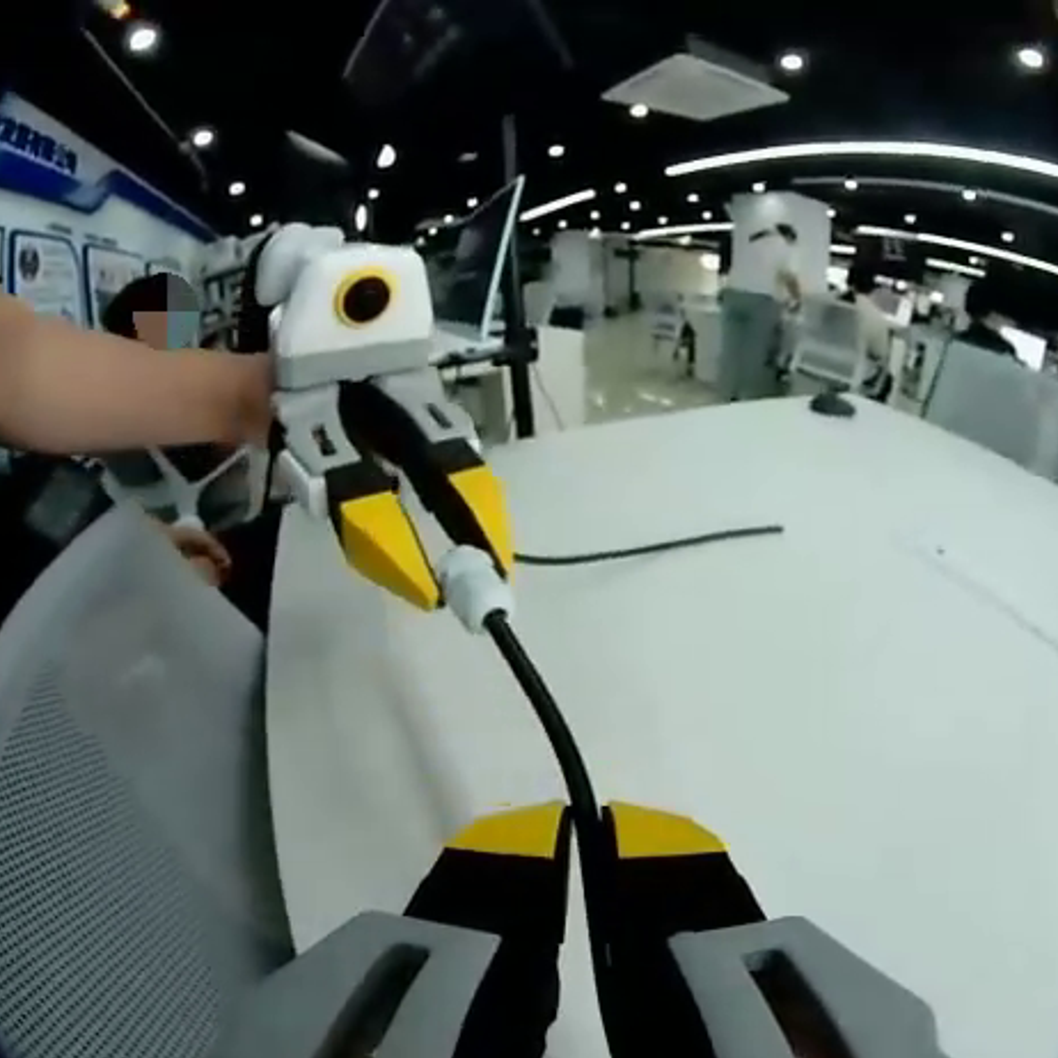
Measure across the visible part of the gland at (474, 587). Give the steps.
Actual size ≈ 2.1 cm
Opposite edges: (444, 601), (500, 575)
Size in pixels = √((500 - 444)² + (601 - 575)²) = 62 px
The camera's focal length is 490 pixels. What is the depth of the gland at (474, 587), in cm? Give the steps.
Distance = focal length × actual size / size in pixels = 490 × 2.1 / 62 = 16.6 cm
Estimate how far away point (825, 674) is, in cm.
27.9
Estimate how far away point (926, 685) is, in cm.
25.6
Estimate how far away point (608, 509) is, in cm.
48.9
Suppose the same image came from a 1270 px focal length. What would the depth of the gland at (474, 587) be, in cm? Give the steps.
Distance = focal length × actual size / size in pixels = 1270 × 2.1 / 62 = 43.0 cm
